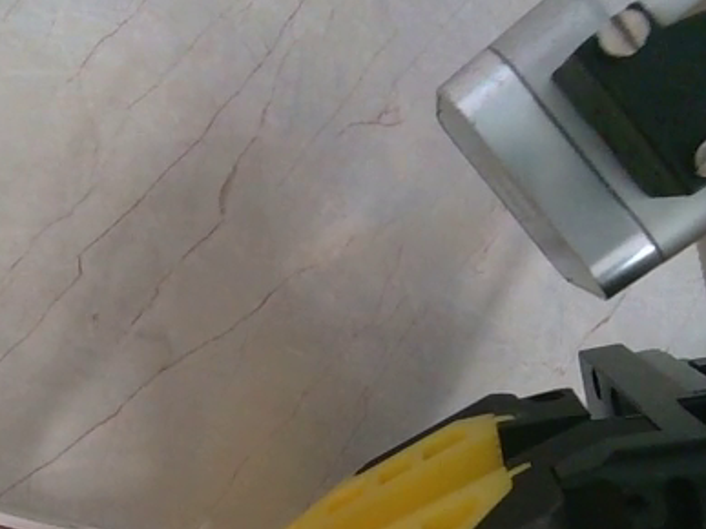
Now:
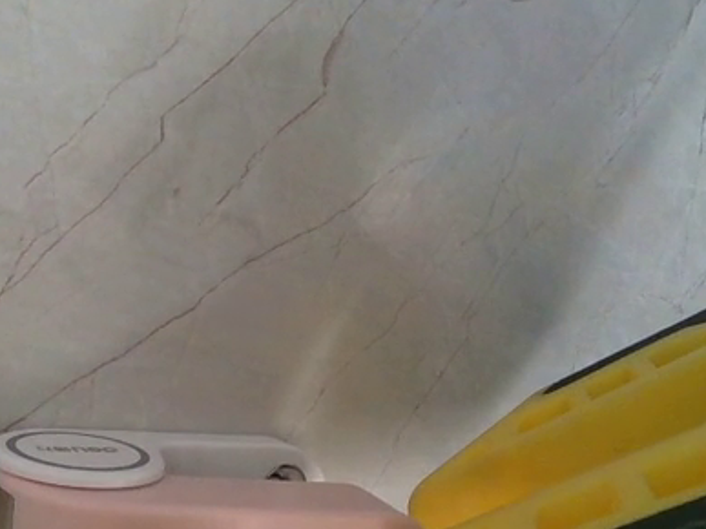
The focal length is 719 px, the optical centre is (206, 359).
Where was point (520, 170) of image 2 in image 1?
[404, 267]
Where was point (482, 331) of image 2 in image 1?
[378, 408]
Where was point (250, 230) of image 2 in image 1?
[163, 343]
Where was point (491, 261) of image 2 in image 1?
[383, 348]
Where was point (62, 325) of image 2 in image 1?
out of view
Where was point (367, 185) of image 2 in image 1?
[265, 294]
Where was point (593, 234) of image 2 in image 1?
[475, 315]
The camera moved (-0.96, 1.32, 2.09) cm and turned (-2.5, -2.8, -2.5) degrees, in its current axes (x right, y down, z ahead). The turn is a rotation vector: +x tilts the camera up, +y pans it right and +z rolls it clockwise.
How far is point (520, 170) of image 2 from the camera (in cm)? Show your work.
Match in image 1: (404, 267)
Lens distortion: small
With the camera's turn undone = (404, 267) rotated by (2.5, 2.8, 2.5) degrees = (448, 243)
Parallax in y = 243 - 170 = 73 px
Pixels from centre = 243 - 359 = -116 px
Depth = (focal length * move down - pixels from centre * move ahead) / parallax = (719 * 1.32 - (-116) * 2.09) / 73 = (949.08 - (-242.44)) / 73 = 1191.52 / 73 = 16.3 cm
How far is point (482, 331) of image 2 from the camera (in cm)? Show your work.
Match in image 1: (378, 408)
Lens distortion: small
With the camera's turn undone = (378, 408) rotated by (2.5, 2.8, 2.5) degrees = (414, 385)
Parallax in x = 414 - 482 = -68 px
Pixels from centre = 414 - 206 = 208 px
Depth = (focal length * move right - pixels from centre * move ahead) / parallax = (719 * (-0.96) - 208 * 2.09) / (-68) = (-690.24 - 434.72) / (-68) = -1124.96 / (-68) = 16.5 cm
